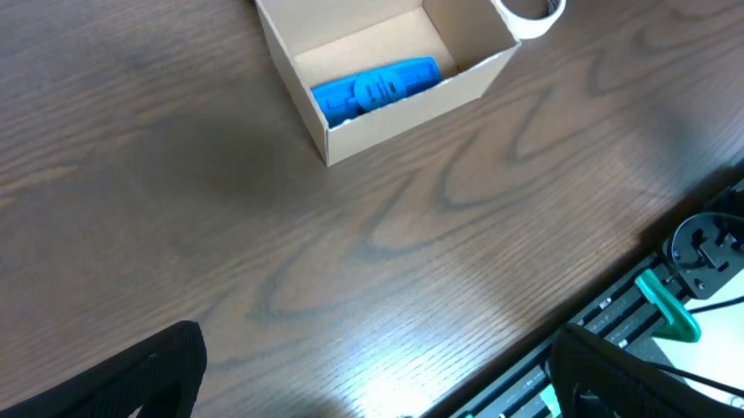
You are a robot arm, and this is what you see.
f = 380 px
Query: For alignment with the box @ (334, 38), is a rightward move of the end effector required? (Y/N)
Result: N
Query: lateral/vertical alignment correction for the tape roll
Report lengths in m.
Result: Approximately 0.174 meters right and 0.070 meters up.
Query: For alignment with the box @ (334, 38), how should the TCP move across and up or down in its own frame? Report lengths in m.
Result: It's 0.047 meters left and 0.059 meters up.
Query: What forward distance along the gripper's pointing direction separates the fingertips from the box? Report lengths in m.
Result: Around 0.387 meters forward.
